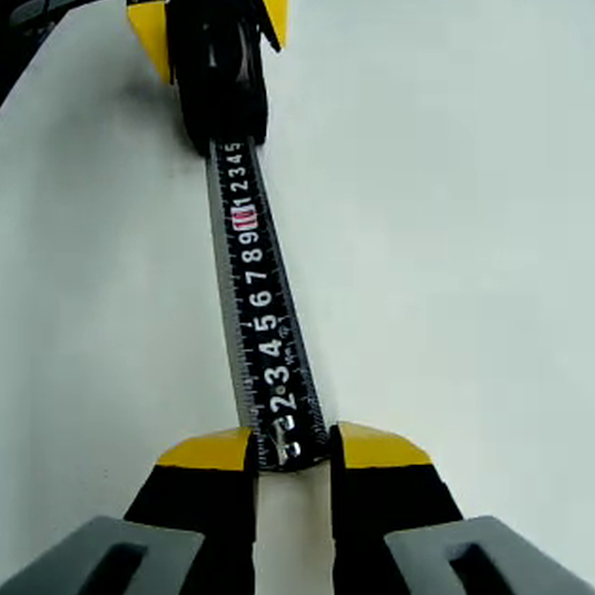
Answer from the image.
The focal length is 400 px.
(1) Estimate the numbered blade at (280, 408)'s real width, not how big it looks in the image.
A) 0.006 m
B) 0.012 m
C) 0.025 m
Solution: C
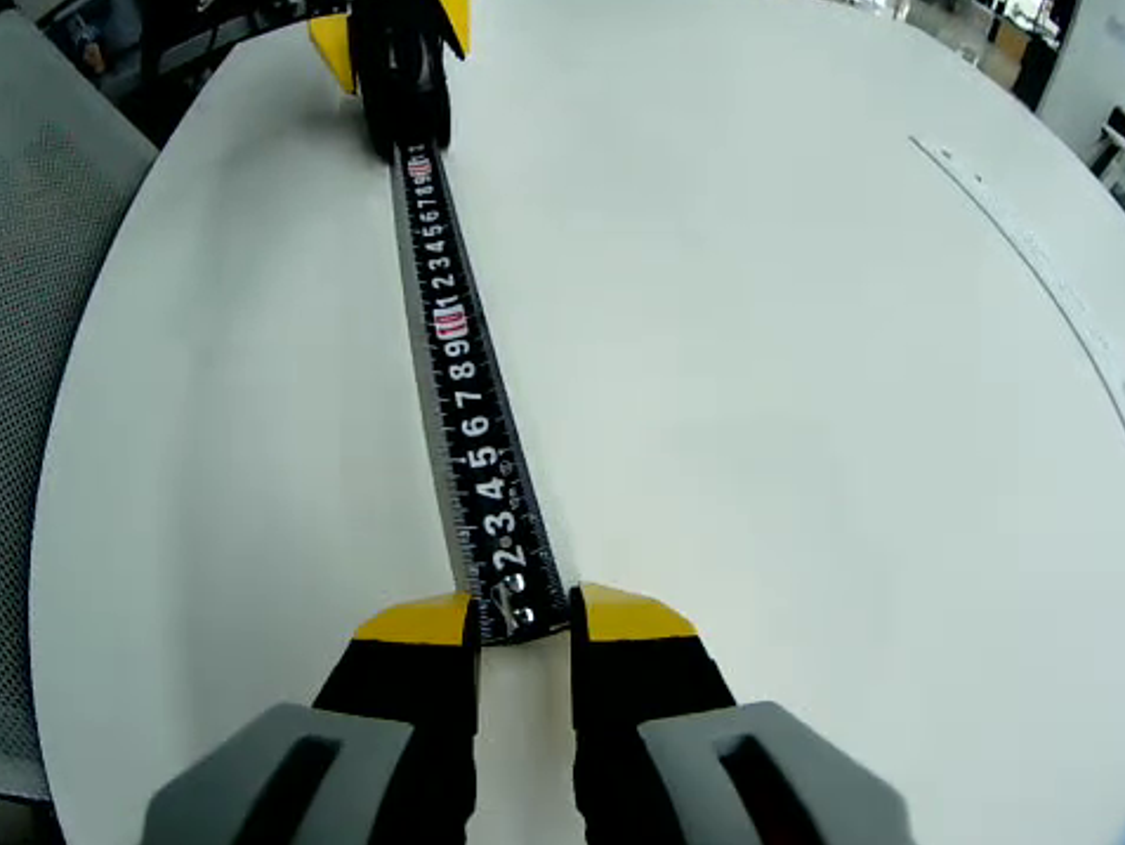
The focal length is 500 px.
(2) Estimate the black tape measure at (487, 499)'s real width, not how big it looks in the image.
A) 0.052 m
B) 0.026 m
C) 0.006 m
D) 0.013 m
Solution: B
